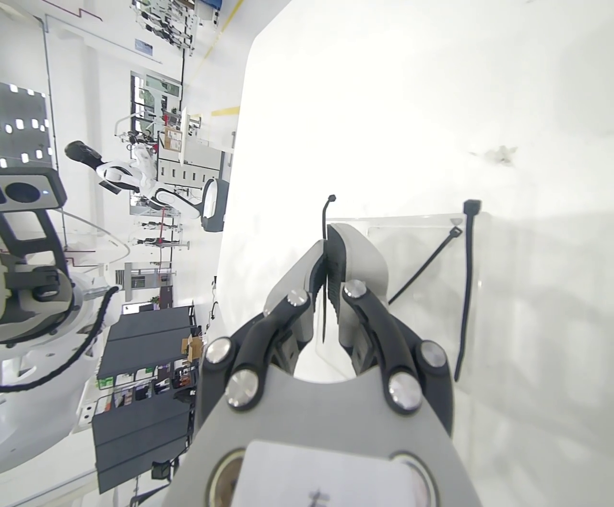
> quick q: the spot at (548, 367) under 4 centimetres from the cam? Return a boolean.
False
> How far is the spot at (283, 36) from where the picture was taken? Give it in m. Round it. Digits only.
0.31
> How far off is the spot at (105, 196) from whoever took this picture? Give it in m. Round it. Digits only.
5.01
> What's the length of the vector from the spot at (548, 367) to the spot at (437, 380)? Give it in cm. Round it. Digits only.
7
